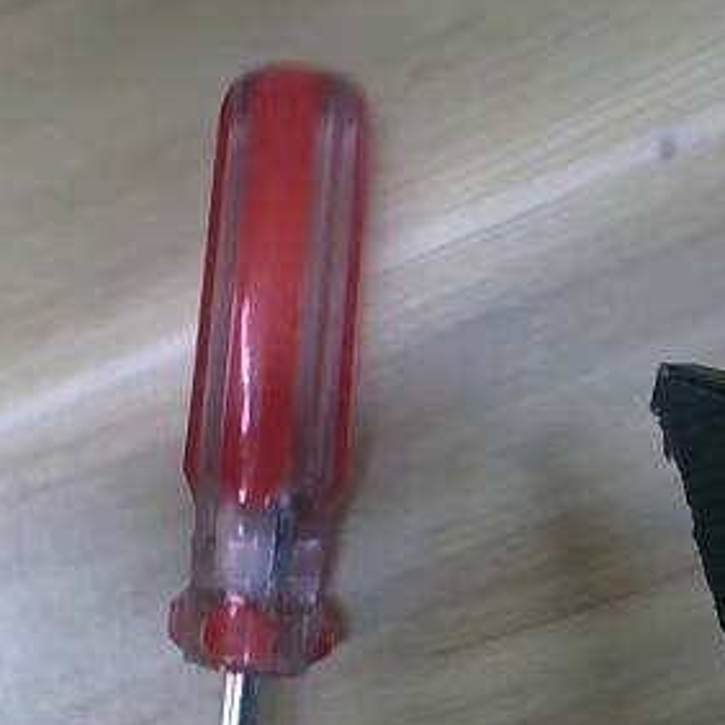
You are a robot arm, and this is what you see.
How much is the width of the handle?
0.023 m
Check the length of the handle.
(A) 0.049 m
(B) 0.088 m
(B)
